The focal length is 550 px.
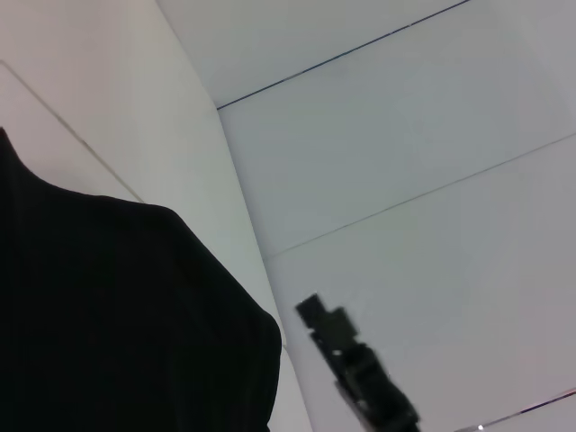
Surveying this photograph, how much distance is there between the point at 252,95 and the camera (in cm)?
109.7

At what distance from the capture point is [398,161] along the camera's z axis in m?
0.931

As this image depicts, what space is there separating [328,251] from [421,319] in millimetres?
183

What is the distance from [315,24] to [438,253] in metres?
0.479

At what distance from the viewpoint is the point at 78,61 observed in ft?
1.491

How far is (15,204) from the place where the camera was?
0.269m

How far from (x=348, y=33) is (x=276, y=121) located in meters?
0.214

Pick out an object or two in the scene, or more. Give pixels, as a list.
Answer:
- black shirt (109, 315)

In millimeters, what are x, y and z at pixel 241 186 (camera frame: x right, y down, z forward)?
(-75, -60, 1015)

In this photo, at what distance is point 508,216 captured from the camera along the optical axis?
835 millimetres

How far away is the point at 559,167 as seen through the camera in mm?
845

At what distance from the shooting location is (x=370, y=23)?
1.036 meters

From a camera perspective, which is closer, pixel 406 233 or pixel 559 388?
pixel 559 388

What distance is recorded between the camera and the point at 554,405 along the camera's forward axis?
71.4cm

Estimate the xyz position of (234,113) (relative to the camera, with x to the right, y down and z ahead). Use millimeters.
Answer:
(-95, -210, 1089)

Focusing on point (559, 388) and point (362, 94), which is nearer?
point (559, 388)

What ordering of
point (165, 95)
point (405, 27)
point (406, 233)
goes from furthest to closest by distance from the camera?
point (405, 27) > point (406, 233) > point (165, 95)

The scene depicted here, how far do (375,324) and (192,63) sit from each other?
584 mm
